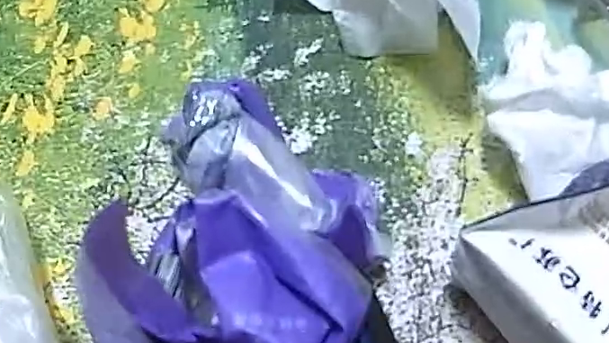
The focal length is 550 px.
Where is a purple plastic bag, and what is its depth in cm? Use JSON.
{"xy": [248, 304], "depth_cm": 9.8}
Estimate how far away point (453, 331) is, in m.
0.14
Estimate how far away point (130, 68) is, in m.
0.20
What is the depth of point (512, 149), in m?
0.14
